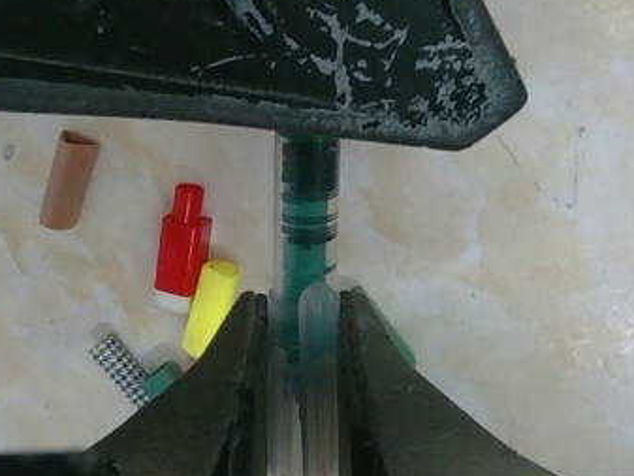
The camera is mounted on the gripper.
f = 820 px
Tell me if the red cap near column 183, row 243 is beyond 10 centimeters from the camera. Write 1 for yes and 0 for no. 1
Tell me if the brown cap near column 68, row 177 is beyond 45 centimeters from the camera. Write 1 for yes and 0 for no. 0
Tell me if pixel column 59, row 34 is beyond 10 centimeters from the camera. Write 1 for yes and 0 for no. 0
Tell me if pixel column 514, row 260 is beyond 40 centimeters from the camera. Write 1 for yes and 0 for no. 0
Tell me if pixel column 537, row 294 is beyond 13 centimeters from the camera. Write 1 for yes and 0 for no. 1
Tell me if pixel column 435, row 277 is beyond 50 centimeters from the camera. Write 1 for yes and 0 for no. 0
